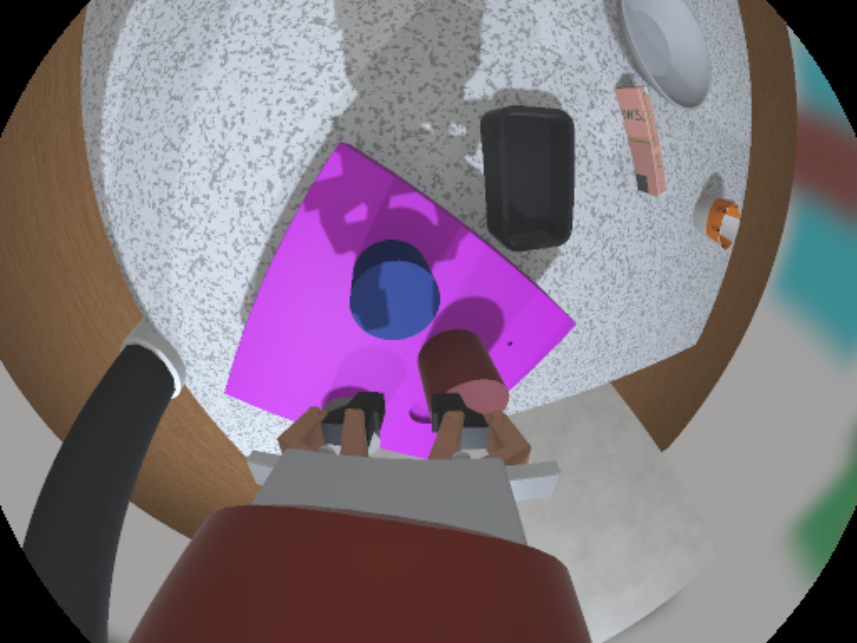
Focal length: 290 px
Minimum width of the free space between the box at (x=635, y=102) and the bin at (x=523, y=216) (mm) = 85
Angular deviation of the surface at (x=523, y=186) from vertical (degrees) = 90
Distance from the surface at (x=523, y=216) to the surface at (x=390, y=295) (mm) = 148
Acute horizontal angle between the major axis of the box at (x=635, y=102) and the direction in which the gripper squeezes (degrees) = 63
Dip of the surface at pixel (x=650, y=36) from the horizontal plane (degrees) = 0
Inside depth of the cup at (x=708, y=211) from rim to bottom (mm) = 48
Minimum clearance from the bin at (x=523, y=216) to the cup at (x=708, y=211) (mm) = 232
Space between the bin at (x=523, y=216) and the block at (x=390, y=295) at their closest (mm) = 6
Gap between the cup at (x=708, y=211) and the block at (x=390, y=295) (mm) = 252
